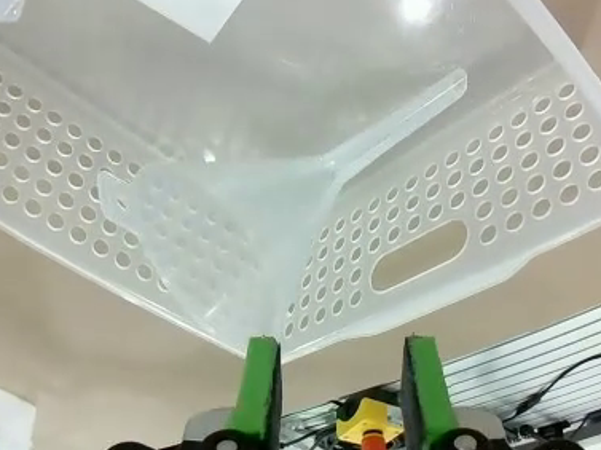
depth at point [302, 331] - 27.9 centimeters
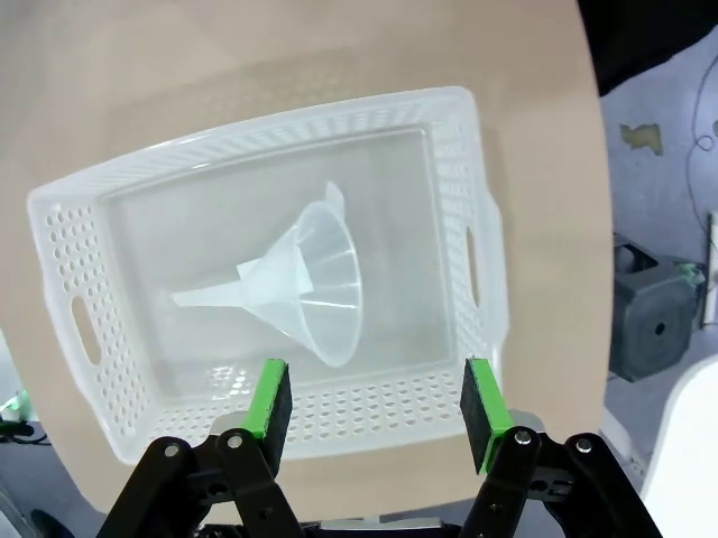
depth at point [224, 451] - 9.6 centimeters
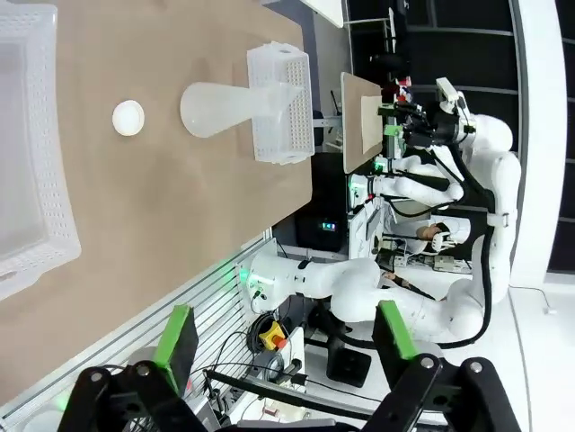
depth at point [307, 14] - 304.5 centimeters
